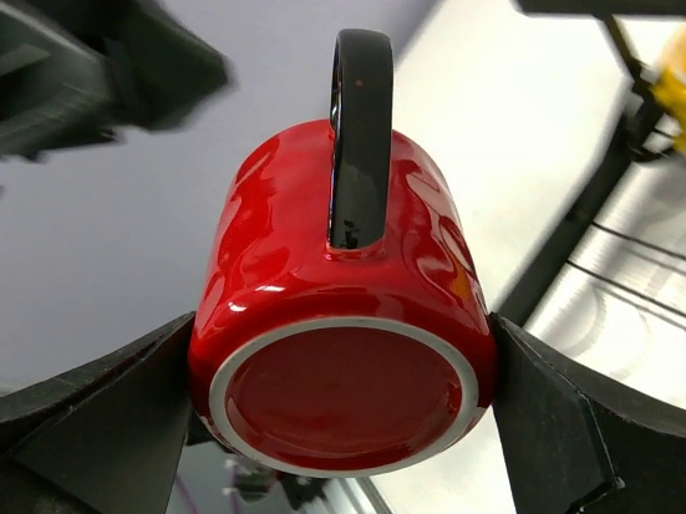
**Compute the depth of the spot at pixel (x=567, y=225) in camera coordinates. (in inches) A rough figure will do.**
15

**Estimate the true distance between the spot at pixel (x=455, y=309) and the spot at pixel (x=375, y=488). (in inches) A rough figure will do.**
17

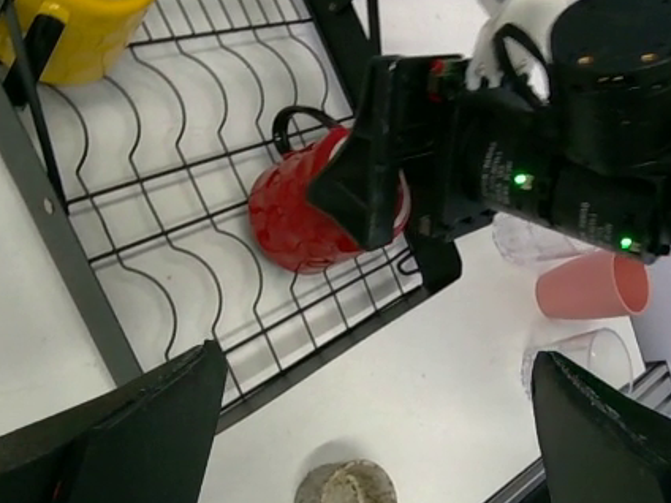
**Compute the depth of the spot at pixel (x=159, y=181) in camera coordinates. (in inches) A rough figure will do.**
18

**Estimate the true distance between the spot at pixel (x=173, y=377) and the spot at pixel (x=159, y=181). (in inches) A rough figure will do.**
14

